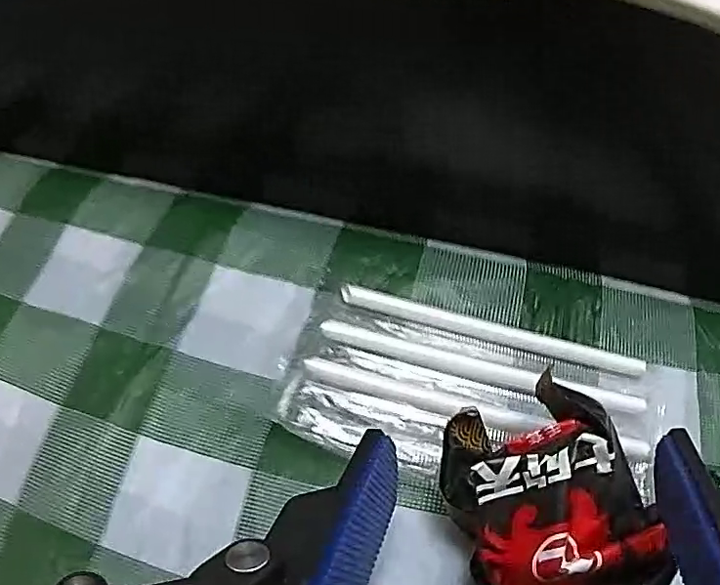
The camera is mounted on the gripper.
From point (538, 565), how far is the black-and-red snack wrapper at (561, 551)?
Answer:
The straight-line distance between point (538, 565) and the black-and-red snack wrapper at (561, 551) is 0.6 centimeters.
Between point (599, 169) and point (211, 147), what's the distance?
Answer:
In the real scene, point (599, 169) and point (211, 147) are separated by 12.2 centimeters, point to point.
Which is the more faraway one, the black-and-red snack wrapper at (561, 551) or point (658, 349)?
Answer:
Ranking the black-and-red snack wrapper at (561, 551) and point (658, 349) by depth, the farther comes out as point (658, 349).
depth of point (538, 565)
Answer:
From the lens, point (538, 565) is about 11.0 centimeters away.
